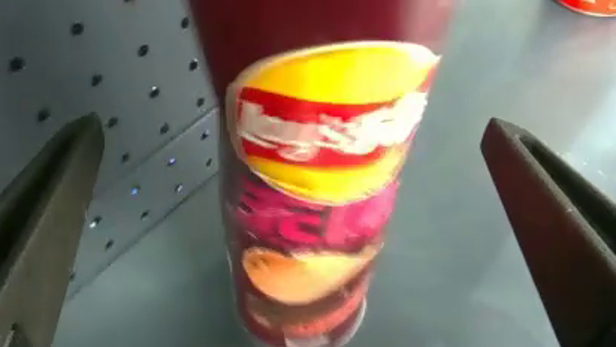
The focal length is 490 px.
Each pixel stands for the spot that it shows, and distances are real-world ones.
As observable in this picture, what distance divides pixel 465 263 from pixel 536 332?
0.143ft

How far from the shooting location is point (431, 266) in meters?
0.265

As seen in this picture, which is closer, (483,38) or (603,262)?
(603,262)

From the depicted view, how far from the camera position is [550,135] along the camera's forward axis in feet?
1.076

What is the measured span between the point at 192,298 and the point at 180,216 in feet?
0.175

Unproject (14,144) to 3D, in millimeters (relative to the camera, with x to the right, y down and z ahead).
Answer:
(-117, -11, 185)

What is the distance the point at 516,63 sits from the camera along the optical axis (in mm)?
376

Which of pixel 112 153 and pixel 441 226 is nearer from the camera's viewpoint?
pixel 112 153

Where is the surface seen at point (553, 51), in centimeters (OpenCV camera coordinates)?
(18.5, -9.2, 38.6)

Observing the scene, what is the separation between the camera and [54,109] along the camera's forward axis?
19.1 centimetres

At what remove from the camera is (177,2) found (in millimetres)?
210

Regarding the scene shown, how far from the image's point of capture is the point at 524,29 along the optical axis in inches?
15.92

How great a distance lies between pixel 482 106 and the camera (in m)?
0.345

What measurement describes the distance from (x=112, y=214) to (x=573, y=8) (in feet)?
1.275

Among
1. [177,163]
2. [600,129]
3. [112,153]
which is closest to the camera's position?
[112,153]

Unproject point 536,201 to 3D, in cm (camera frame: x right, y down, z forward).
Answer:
(4.7, 0.6, 10.8)

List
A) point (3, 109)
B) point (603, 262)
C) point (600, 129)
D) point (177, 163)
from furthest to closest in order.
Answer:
point (600, 129)
point (177, 163)
point (3, 109)
point (603, 262)

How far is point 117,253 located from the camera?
265mm

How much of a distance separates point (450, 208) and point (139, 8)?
0.651 ft

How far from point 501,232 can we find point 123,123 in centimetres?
20.8

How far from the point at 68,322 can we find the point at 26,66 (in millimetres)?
137

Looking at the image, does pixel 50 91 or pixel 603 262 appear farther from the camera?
pixel 50 91

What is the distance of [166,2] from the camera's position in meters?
0.206
